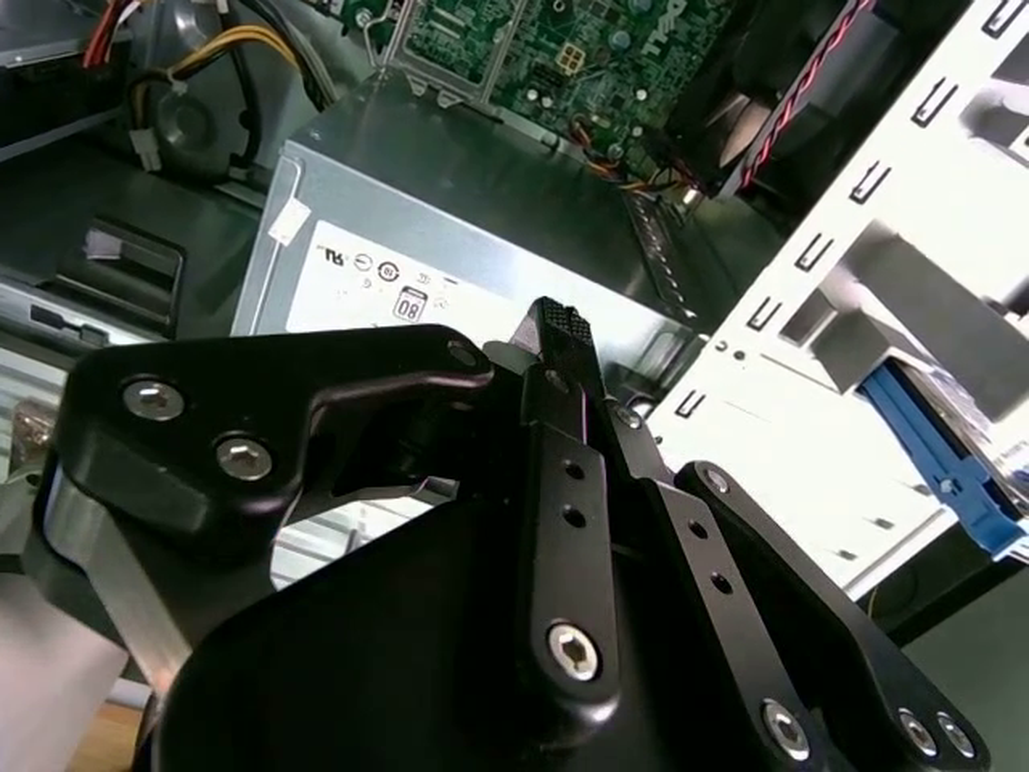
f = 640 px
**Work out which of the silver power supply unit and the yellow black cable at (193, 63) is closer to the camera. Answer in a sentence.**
The closer one is the silver power supply unit.

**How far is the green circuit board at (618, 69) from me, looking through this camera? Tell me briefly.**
Roughly 29 centimetres.

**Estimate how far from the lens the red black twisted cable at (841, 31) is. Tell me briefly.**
Roughly 15 centimetres from the viewpoint.

